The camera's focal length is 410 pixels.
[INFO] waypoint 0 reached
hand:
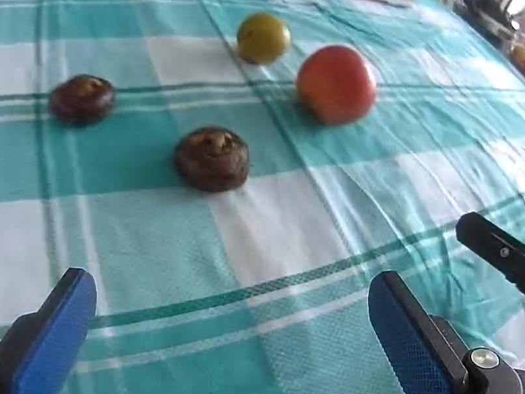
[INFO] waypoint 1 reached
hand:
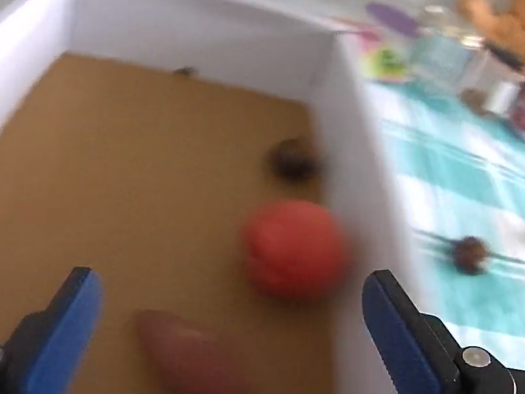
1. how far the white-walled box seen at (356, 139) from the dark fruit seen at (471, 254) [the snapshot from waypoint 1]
16.8 centimetres
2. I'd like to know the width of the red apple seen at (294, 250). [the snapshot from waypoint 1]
6.9 centimetres
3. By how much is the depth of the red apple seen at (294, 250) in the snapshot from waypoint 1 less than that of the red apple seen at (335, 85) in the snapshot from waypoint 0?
6.4 centimetres
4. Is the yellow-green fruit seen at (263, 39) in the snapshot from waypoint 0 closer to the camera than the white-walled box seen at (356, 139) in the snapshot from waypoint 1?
no
